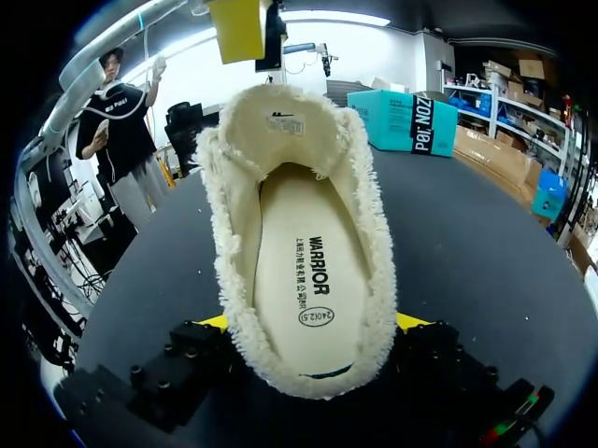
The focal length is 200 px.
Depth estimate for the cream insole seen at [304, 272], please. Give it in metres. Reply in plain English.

The cream insole seen at [304, 272] lies at roughly 0.110 m from the camera.

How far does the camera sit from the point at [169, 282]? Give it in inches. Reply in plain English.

The depth of the point at [169, 282] is 5.5 in.

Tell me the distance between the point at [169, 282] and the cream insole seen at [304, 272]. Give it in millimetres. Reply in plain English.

The point at [169, 282] and the cream insole seen at [304, 272] are 127 mm apart.

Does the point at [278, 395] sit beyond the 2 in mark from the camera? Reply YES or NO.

YES

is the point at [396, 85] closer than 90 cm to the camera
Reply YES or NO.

NO

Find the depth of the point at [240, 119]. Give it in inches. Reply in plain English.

The z-distance from the camera to the point at [240, 119] is 3.7 in.

